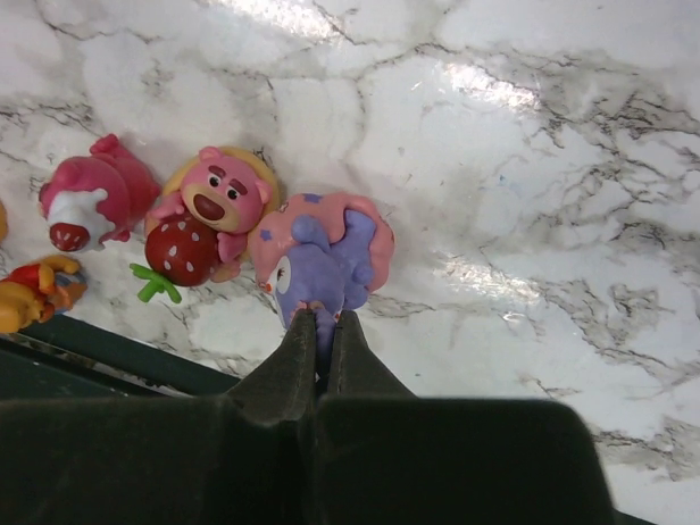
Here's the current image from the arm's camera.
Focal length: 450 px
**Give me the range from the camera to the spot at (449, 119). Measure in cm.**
~20.6 centimetres

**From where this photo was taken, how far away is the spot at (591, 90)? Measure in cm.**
~19.9 centimetres

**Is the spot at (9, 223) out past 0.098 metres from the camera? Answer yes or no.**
yes

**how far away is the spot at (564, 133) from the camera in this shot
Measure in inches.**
~8.1 inches

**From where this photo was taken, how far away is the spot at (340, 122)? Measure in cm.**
~21.0 centimetres

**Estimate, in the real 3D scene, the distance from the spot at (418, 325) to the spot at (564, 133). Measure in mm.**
~118 millimetres

